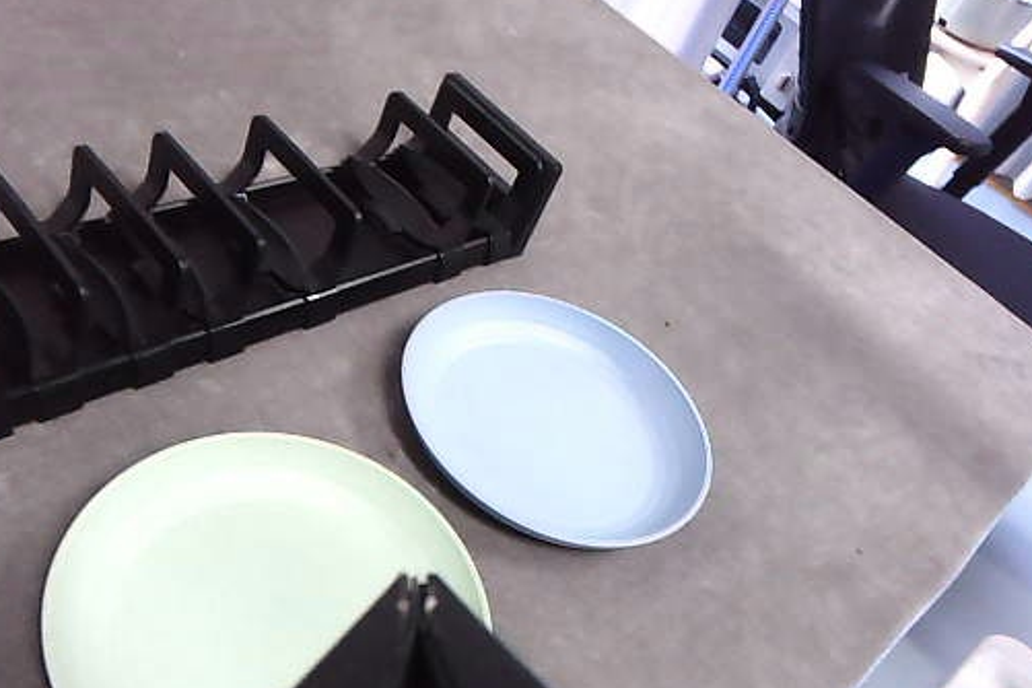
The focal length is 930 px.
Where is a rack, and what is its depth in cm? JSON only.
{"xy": [60, 314], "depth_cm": 48.9}
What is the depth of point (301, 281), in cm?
56.3
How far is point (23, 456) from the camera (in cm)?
45.9
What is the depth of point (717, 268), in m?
0.761
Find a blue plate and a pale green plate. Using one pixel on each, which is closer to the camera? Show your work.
Blue plate: pixel (546, 410), depth ≈ 58.7 cm
Pale green plate: pixel (217, 569), depth ≈ 44.7 cm
Comparison: 44.7 < 58.7
Closer: pale green plate
